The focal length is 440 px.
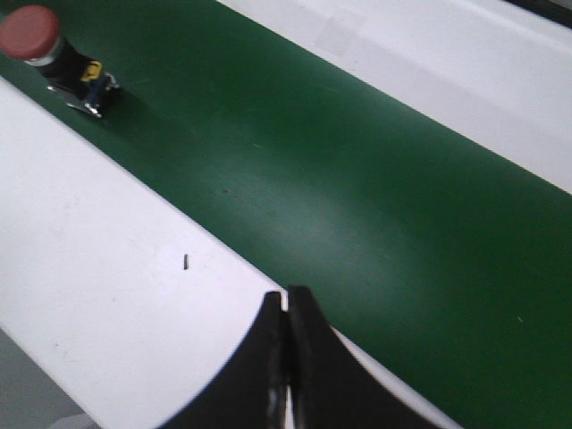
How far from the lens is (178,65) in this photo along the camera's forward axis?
0.34 metres

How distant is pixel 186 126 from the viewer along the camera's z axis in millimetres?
323

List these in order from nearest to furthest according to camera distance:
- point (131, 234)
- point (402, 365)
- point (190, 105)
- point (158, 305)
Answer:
point (402, 365) < point (190, 105) < point (158, 305) < point (131, 234)

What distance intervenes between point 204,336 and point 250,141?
154 mm

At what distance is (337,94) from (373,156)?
54 mm

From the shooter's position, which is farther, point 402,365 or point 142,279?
point 142,279

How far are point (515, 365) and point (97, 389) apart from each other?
29.2 centimetres

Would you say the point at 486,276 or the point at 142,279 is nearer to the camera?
the point at 486,276

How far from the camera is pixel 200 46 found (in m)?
0.34

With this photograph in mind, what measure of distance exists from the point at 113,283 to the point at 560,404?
319 millimetres

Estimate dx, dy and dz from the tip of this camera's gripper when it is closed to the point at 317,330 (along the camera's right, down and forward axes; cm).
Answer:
(0.4, -0.6, -2.7)

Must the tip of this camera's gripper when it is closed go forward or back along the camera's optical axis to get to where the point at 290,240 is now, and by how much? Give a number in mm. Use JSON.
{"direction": "forward", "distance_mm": 165}

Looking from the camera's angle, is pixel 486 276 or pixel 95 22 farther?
pixel 95 22

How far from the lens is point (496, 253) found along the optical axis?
0.860 ft

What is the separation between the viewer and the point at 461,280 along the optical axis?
260 mm

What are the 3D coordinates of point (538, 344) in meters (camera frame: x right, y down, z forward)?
(0.141, 0.077, 0.245)

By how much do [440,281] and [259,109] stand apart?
0.17 meters

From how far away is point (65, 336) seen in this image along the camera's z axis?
35.8cm

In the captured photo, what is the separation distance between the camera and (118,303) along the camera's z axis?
0.36 meters

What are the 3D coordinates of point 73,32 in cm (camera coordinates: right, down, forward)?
(-17.2, -14.1, 36.6)

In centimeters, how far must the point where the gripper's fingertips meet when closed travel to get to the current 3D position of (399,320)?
16.0

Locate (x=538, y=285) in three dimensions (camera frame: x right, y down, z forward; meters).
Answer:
(0.146, 0.047, 0.254)

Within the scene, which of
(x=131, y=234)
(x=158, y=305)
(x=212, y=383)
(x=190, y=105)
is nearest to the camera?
(x=212, y=383)

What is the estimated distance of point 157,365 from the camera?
0.34 metres

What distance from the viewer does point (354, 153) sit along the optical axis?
0.29 meters

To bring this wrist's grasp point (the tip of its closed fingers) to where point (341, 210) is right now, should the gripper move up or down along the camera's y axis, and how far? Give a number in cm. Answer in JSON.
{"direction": "up", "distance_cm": 2.8}

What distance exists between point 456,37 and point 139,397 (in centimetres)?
39.3
